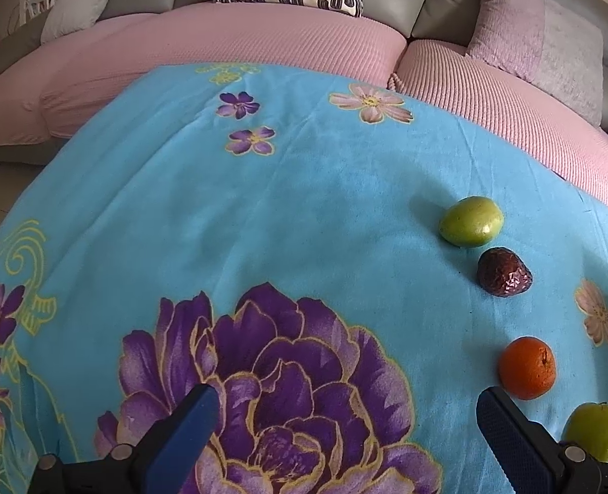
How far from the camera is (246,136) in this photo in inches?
9.69

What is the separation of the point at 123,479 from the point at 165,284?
0.12 meters

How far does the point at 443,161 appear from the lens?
0.26 m

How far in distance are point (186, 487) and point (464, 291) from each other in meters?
0.20

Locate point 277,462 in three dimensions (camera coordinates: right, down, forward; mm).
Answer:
(-15, 97, 116)

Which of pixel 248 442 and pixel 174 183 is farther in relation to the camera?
pixel 174 183

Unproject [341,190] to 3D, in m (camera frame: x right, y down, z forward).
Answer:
(0.026, -0.041, 0.219)

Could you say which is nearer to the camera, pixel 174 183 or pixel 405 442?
pixel 405 442

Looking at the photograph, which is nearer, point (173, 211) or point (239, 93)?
point (173, 211)

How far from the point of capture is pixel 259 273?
174 millimetres

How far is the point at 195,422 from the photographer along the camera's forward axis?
8.7cm

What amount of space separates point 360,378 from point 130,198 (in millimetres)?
192

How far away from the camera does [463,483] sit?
11.0 centimetres

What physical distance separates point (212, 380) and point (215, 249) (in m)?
0.08

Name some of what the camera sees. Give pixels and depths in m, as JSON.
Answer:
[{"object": "wrinkled dark red date", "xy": [506, 273], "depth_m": 0.168}, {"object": "blue floral cloth", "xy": [300, 202], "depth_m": 0.209}, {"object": "round orange tangerine", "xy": [527, 367], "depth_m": 0.128}]

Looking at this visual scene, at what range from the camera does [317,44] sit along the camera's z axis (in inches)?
16.86

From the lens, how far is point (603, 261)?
0.721 feet

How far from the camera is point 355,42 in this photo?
464 mm
